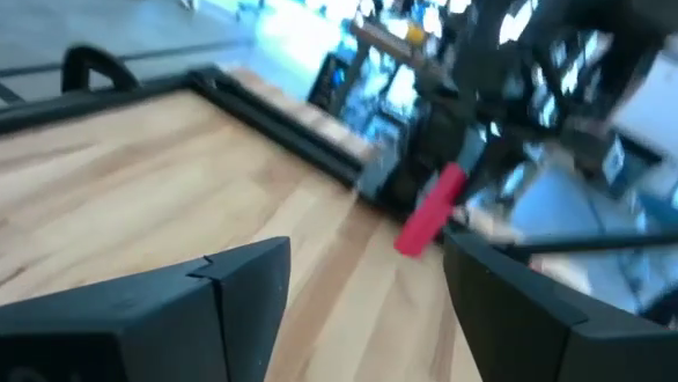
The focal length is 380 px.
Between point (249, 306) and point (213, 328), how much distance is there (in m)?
0.01

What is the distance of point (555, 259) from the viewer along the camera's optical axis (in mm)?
668

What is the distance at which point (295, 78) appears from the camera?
3204 mm

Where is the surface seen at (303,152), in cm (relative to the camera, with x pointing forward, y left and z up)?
(56.1, 5.3, 5.8)

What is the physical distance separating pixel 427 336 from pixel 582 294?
359 mm

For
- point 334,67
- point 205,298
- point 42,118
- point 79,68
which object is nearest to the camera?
point 205,298

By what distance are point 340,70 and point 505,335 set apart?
257.7 centimetres

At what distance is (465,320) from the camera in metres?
0.09

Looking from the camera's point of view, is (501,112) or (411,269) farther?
(411,269)

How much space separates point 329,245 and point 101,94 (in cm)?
33.5

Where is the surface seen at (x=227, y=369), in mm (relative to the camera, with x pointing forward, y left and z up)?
(62, 19, -30)

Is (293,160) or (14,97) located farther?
(14,97)

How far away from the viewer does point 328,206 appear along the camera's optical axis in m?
0.50

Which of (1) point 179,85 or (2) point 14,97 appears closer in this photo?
(1) point 179,85

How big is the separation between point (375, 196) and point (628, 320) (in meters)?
0.48

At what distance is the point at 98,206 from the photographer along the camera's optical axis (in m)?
0.34

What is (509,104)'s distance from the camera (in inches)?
12.29

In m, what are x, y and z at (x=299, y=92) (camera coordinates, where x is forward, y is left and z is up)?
(3.014, 0.325, 0.799)

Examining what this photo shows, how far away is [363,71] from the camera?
1.86m

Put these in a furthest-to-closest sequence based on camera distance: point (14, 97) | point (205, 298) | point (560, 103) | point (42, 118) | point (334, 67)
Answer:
point (334, 67) > point (14, 97) > point (42, 118) > point (560, 103) > point (205, 298)

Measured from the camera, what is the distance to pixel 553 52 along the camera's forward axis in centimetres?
29.2

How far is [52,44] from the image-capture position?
6.706ft

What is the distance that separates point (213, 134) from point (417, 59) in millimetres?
1424
